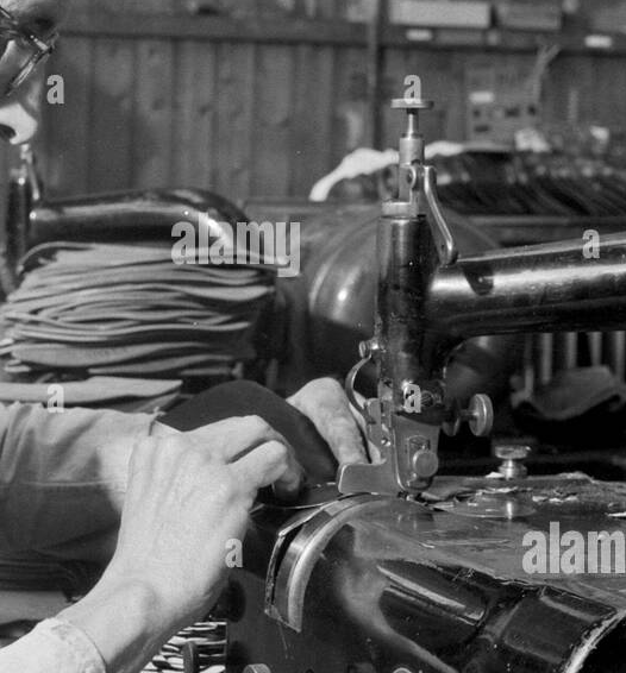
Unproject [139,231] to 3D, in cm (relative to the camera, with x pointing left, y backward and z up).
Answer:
(22, -232, 13)

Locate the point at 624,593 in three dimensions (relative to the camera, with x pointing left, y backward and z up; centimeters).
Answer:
(-18, -107, -15)

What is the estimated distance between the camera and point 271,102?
20.4 feet

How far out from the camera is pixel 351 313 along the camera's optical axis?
90.5 inches

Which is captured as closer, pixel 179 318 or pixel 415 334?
pixel 415 334

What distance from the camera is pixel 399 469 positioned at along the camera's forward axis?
55.8 inches

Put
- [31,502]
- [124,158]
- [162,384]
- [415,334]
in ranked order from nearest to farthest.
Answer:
1. [415,334]
2. [31,502]
3. [162,384]
4. [124,158]

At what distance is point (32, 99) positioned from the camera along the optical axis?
168 inches

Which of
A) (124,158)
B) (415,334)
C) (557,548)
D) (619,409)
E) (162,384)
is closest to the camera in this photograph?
(557,548)

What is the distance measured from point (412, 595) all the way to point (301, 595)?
0.16m

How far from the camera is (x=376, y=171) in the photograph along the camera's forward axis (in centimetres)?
407

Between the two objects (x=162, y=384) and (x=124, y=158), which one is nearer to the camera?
(x=162, y=384)

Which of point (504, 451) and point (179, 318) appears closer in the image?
point (504, 451)

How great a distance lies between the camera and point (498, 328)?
1433 millimetres

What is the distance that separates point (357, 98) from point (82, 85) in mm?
939

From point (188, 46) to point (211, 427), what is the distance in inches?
193

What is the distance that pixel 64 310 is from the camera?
7.10 feet

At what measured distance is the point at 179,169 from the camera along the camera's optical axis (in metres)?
6.18

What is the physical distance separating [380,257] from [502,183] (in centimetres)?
278

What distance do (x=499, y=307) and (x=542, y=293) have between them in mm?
38

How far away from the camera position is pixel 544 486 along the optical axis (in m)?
1.44

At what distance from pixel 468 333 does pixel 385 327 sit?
0.07 metres

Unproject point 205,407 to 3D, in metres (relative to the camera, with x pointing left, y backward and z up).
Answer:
(0.10, -1.70, -0.07)
